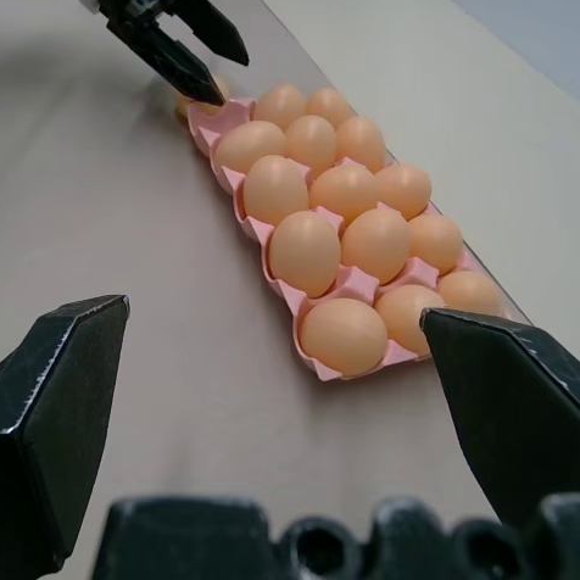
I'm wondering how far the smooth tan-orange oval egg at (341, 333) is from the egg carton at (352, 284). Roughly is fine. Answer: 4 centimetres or so.
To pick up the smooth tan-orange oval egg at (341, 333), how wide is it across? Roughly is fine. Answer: 4 centimetres wide.
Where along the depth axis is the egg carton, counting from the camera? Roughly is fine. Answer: About 26 centimetres from the camera.
